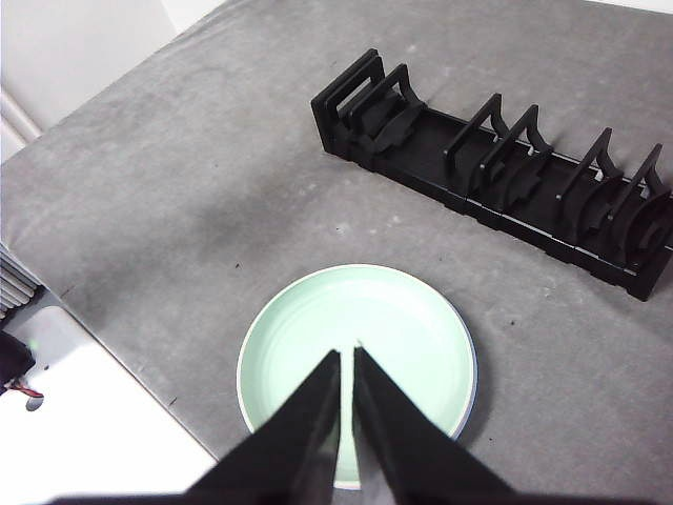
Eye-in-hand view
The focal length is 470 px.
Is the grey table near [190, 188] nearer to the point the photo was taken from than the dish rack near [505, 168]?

No.

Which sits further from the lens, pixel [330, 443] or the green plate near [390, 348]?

The green plate near [390, 348].

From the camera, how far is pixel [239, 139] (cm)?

67.6 centimetres.

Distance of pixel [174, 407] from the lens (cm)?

45.8 centimetres.

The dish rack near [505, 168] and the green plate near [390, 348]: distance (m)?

0.232 metres.

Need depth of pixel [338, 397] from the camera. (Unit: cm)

10.3 centimetres.

